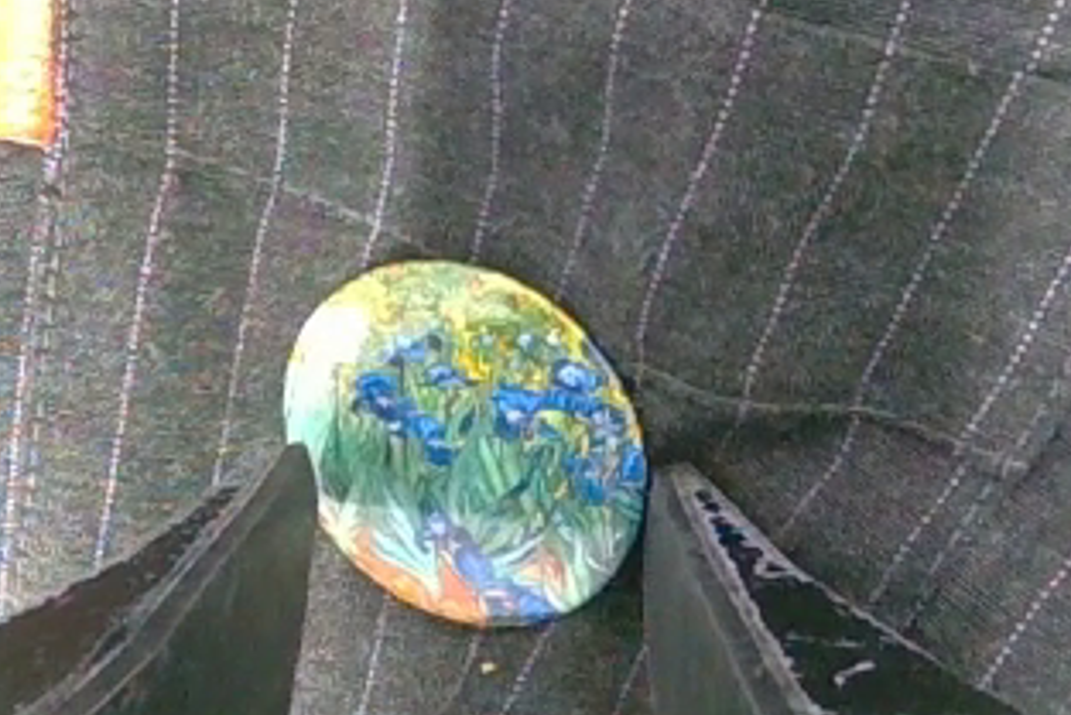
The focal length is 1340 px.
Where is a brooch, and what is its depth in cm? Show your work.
Pixel: (467, 443)
Edge pixels: (323, 302), (604, 583)
Span in pixels = sqrt((604 - 323)^2 + (583 - 302)^2) = 397 px
True span: about 4.2 cm
Distance = focal length * true span / span in pixels = 1340 * 4.2 / 397 = 14.2 cm
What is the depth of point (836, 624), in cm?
9.4
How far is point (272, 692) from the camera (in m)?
0.13
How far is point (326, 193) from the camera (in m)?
0.14
